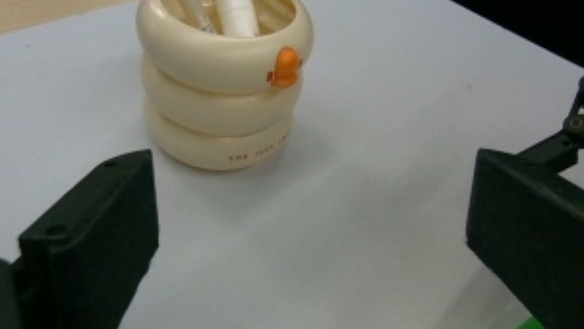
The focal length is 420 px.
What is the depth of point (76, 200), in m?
0.075
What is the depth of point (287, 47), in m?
0.224
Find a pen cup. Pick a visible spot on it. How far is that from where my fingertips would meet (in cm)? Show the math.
Where the fingertips would meet: at (315, 171), depth ≈ 11.4 cm
Pen cup: at (223, 68), depth ≈ 21.3 cm
Ahead = object depth - fingertip depth = 21.3 - 11.4 = 9.9 cm
Right of the fingertips ≈ -3.8 cm
Down from the fingertips ≈ -4.5 cm
Distance = √(ahead² + right² + down²) = √(9.9² + (-3.8)² + (-4.5)²) = 11.5 cm
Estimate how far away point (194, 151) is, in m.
0.258
